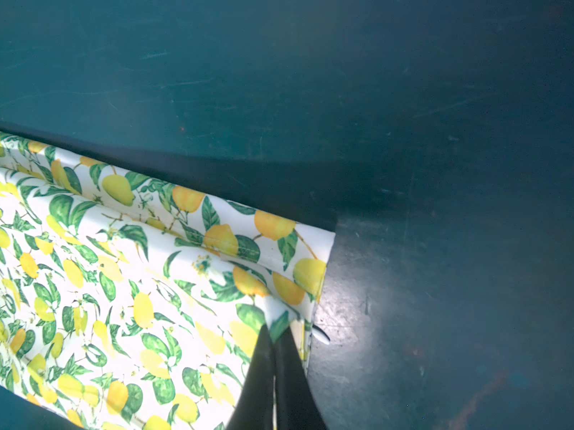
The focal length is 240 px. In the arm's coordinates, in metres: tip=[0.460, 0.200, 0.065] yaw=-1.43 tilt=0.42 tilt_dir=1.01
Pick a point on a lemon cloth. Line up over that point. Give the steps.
Lemon cloth: at (127, 276)
Where the gripper would land: (293, 275)
Gap right in the image ≈ -0.109 m
Gap up in the image ≈ -0.011 m
Image right, in the arm's axes = (cos(yaw), sin(yaw)) = (cos(-1.43), sin(-1.43)) = (0.140, -0.990)
Image up, in the arm's axes = (-sin(yaw), cos(yaw)) = (0.990, 0.140)
Move = gap right × image right + gap up × image up = -0.109 × (0.140, -0.990) + (-0.011) × (0.990, 0.140) = (-0.026, 0.106) m
New position = tip + move = (0.460, 0.200) + (-0.026, 0.106) = (0.434, 0.306) m
Length of the move = √((-0.026)² + 0.106²) = 0.109 m
Lined up to begin with (within 0.02 m)? 0.109 ≥ 0.02, so no
